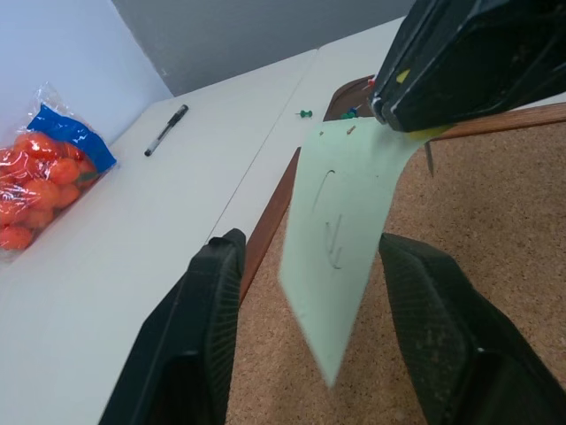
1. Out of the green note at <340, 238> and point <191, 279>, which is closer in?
point <191, 279>
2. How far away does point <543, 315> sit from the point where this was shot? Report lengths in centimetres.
13.3 centimetres
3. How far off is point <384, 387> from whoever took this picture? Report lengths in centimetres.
13.9 centimetres
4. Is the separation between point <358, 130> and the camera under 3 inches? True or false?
false
